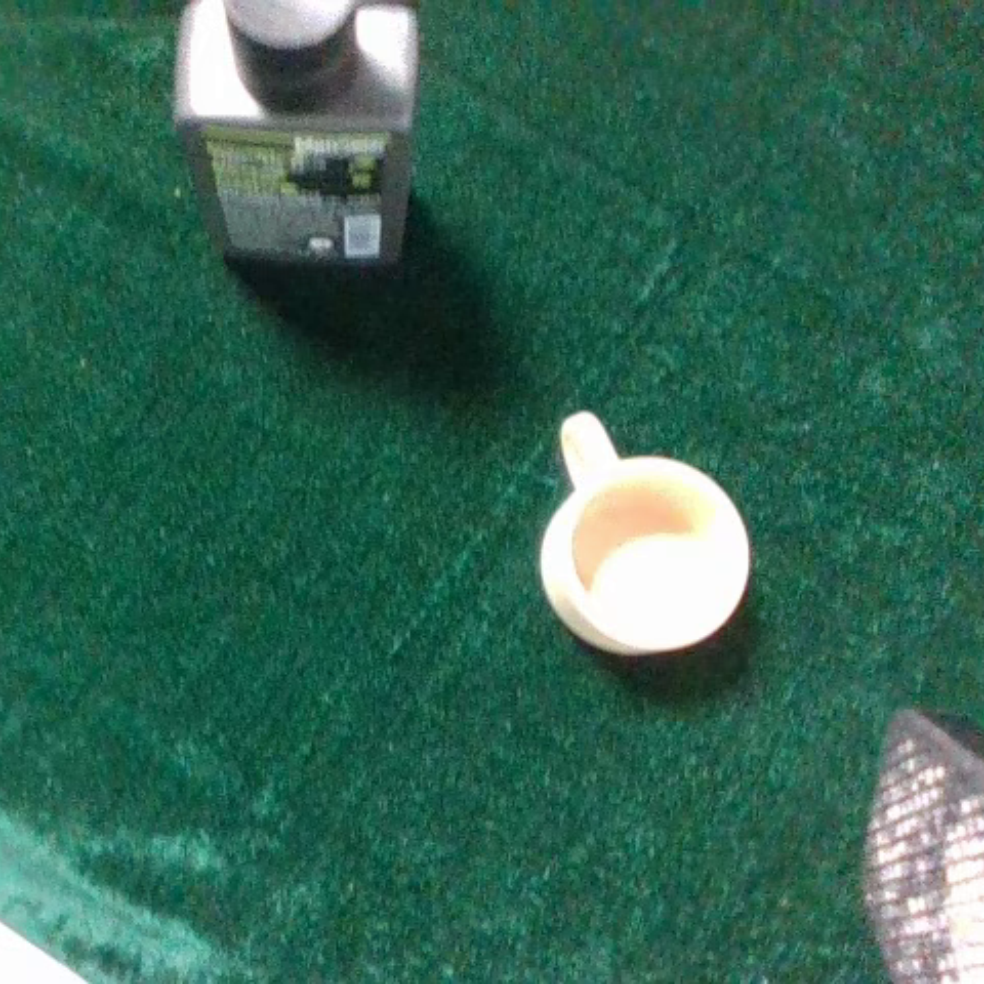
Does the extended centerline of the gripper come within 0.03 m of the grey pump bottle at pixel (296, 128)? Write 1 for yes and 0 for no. 0
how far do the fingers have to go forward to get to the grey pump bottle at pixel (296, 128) Around 234 mm forward.
